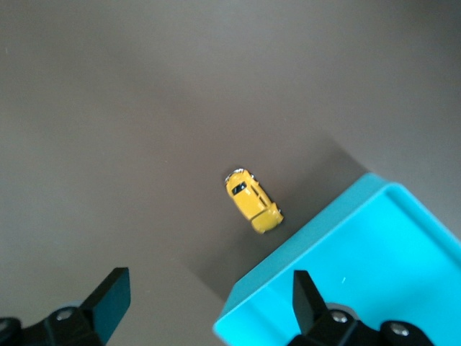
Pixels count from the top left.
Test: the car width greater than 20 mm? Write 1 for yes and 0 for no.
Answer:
1
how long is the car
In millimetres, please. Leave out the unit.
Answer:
108
